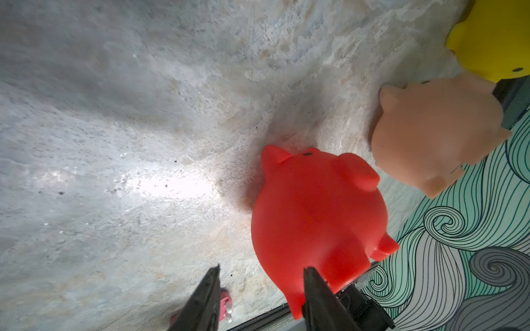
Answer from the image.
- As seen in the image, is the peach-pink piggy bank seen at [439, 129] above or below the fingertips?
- Above
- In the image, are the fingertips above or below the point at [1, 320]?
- Above
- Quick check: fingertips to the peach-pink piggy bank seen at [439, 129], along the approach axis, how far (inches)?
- 4.5 inches
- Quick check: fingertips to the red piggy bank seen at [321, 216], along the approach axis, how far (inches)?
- 1.3 inches
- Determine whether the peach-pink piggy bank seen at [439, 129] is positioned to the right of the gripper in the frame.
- Yes
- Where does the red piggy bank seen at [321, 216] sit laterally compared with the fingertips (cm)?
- 4.0 centimeters right
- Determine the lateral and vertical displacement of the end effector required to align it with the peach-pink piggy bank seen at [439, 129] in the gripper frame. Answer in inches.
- 6.8 inches right; 1.5 inches up
